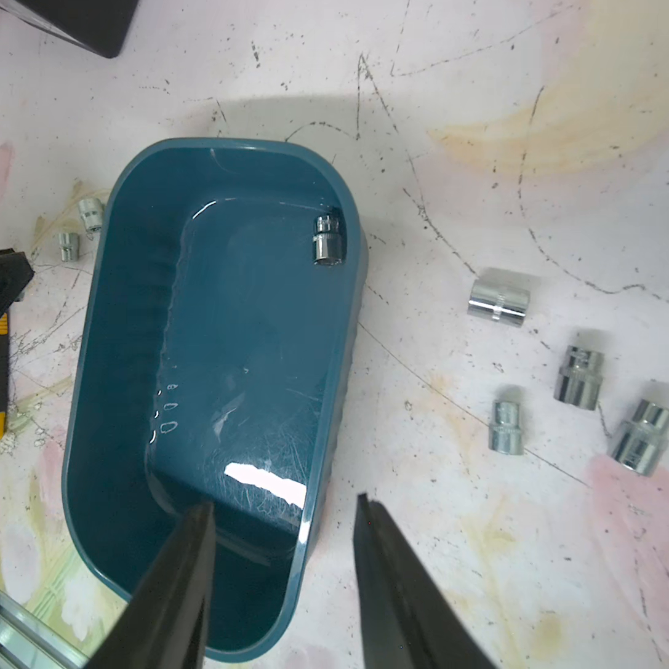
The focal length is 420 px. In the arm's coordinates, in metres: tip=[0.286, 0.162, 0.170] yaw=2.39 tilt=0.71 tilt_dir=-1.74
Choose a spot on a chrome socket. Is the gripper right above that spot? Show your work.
Chrome socket: pixel (639, 439)
Where the gripper would land: (399, 419)
Offset right in the image ≈ 0.104 m
Offset up in the image ≈ 0.001 m
Image right, in the arm's axes = (cos(yaw), sin(yaw)) = (cos(2.39), sin(2.39)) = (-0.731, 0.683)
Image up, in the arm's axes = (-sin(yaw), cos(yaw)) = (-0.683, -0.731)
Move = offset right * image right + offset up * image up = 0.104 * (-0.731, 0.683) + 0.001 * (-0.683, -0.731) = (-0.077, 0.070) m
Goal = tip + move = (0.286, 0.162) + (-0.077, 0.070) = (0.209, 0.232) m
Length of the move = sqrt((-0.077)^2 + 0.070^2) = 0.104 m
Lined up (within 0.02 m)? 0.104 >= 0.02, so no
